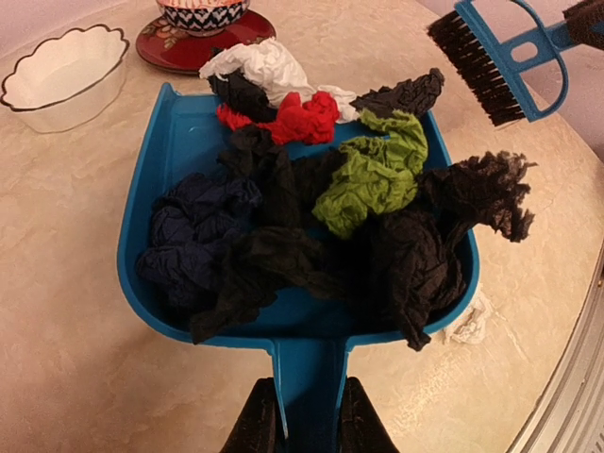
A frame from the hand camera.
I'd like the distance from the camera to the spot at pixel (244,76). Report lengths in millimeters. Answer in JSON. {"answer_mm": 117}
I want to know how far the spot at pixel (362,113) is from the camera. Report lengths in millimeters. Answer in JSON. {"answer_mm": 117}
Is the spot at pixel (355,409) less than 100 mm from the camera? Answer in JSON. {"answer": true}
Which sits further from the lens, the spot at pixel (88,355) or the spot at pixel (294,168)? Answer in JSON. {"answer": "spot at pixel (88,355)"}
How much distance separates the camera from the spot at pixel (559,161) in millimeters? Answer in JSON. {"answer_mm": 361}
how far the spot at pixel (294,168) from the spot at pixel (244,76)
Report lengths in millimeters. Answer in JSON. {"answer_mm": 46}
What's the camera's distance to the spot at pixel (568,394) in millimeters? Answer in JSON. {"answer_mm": 207}
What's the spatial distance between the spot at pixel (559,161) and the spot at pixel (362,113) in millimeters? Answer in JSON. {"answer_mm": 415}
